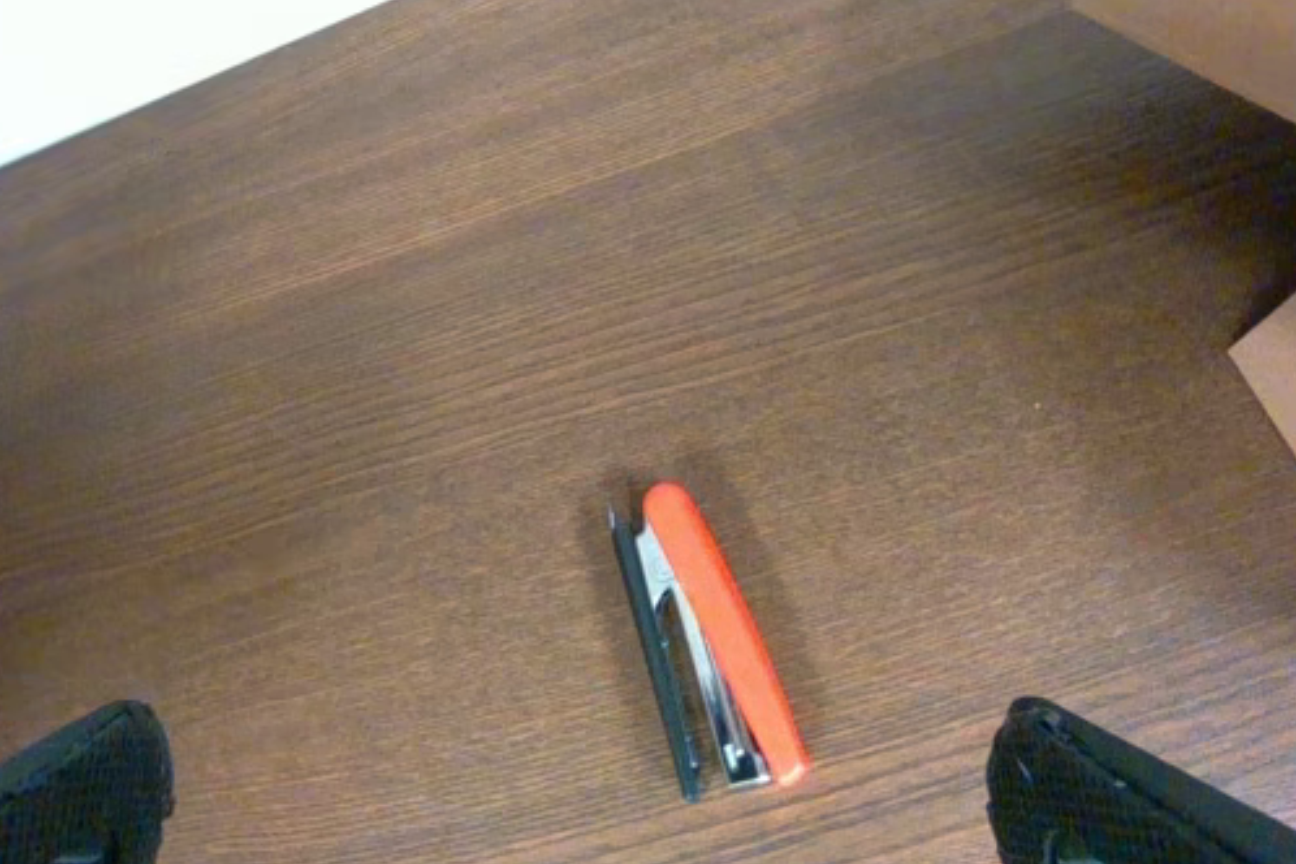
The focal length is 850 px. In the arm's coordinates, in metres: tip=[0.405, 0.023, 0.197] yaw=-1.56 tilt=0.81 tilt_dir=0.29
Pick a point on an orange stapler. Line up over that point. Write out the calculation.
Orange stapler: at (675, 571)
Going straight down, the gripper lands at: (744, 728)
Error right in the picture ~ -0.019 m
Error up in the picture ~ 0.049 m
Picture right, in the arm's axes = (cos(yaw), sin(yaw)) = (cos(-1.56), sin(-1.56)) = (0.011, -1.000)
Picture up, in the arm's axes = (-sin(yaw), cos(yaw)) = (1.000, 0.011)
Move = error right * picture right + error up * picture up = -0.019 * (0.011, -1.000) + 0.049 * (1.000, 0.011) = (0.049, 0.020) m
New position = tip + move = (0.405, 0.023) + (0.049, 0.020) = (0.454, 0.043) m
Length of the move = sqrt(0.049**2 + 0.020**2) = 0.053 m
Already lined up (within 0.02 m)? 0.053 >= 0.02, so no
